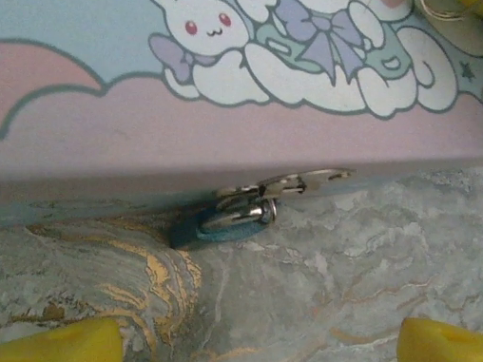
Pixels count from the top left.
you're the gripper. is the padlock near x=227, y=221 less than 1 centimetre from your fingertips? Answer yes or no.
no
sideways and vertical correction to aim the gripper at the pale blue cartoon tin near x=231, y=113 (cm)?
left 0, then up 6
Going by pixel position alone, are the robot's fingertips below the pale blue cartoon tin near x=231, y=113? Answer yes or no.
yes
